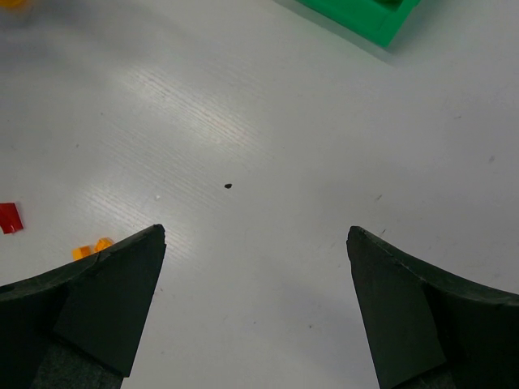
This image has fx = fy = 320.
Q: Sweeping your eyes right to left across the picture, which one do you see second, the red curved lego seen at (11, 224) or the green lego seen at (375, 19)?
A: the red curved lego
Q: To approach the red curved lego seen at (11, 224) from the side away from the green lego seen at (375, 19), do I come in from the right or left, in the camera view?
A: left
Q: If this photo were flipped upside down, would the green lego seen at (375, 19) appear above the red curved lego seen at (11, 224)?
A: no
